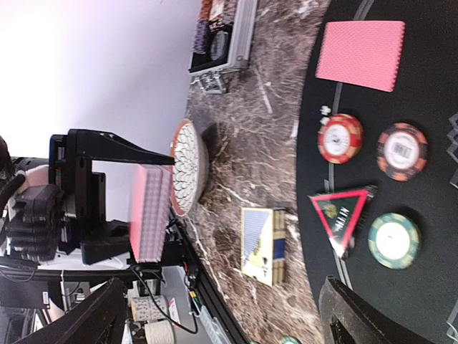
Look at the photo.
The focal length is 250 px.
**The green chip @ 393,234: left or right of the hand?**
right

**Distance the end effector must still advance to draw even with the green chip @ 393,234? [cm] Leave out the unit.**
5

